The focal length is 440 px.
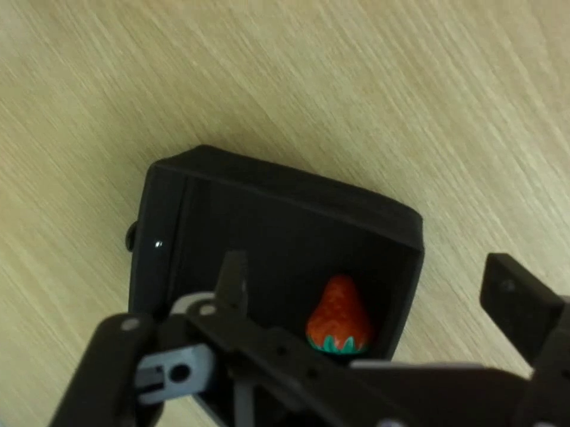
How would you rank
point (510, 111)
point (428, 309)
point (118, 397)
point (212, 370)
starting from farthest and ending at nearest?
point (428, 309), point (510, 111), point (212, 370), point (118, 397)

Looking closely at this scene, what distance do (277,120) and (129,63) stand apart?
0.12m

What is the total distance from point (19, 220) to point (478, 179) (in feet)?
1.22

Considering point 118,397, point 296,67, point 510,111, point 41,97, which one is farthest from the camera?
point 41,97

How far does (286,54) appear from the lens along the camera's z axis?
28.5 centimetres

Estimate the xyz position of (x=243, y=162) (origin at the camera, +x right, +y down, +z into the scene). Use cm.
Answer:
(-2.7, -3.4, 28.9)

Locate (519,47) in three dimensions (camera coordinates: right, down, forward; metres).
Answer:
(0.135, -0.096, 0.251)

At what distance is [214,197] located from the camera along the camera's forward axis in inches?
12.68

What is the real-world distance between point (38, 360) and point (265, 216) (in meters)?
0.29

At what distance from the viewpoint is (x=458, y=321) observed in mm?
308

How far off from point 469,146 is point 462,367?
207mm

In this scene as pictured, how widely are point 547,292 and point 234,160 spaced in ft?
0.67

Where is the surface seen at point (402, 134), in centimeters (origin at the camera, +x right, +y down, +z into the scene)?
(7.6, -5.1, 28.1)

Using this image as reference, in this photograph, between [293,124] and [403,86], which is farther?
[293,124]

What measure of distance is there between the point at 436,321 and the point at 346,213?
0.13 metres

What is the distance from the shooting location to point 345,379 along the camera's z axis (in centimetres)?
8.2

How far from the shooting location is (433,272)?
0.991 ft

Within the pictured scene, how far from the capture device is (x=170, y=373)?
0.11m

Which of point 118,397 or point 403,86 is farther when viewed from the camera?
point 403,86

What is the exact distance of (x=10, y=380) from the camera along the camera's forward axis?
444 millimetres

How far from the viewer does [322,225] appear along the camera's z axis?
1.008 ft

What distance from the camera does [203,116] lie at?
31.1cm

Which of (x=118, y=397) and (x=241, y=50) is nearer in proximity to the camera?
(x=118, y=397)
